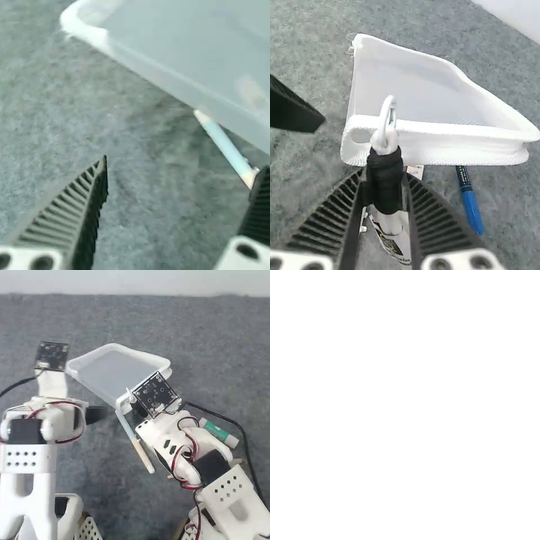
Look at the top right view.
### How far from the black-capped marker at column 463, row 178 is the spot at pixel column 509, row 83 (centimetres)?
16.9 centimetres

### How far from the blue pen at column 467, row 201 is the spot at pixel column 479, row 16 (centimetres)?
31.2 centimetres

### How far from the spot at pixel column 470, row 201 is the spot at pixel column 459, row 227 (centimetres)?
16.4 centimetres

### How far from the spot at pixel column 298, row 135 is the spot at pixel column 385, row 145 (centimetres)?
17.1 centimetres

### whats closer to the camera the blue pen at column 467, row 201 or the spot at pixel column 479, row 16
The blue pen at column 467, row 201

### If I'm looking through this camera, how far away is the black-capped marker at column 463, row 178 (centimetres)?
25.8 centimetres

